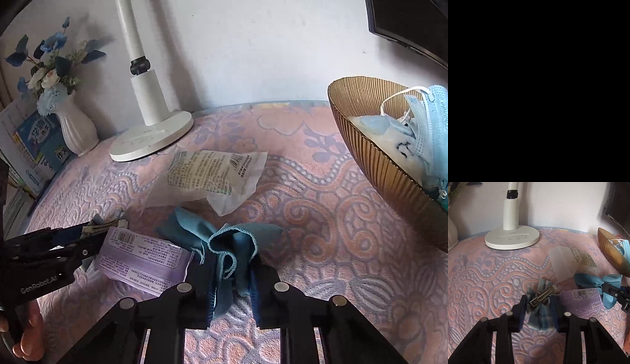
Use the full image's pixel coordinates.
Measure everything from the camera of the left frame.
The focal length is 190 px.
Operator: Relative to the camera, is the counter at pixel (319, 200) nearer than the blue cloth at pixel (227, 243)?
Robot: no
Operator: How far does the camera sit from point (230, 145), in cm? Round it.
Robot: roughly 23 cm
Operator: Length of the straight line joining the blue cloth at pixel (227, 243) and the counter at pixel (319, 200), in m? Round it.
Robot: roughly 0.09 m
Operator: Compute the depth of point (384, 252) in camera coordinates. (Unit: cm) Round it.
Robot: roughly 10 cm
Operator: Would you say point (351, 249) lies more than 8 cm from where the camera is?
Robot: yes
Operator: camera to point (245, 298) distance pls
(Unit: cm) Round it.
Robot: roughly 11 cm
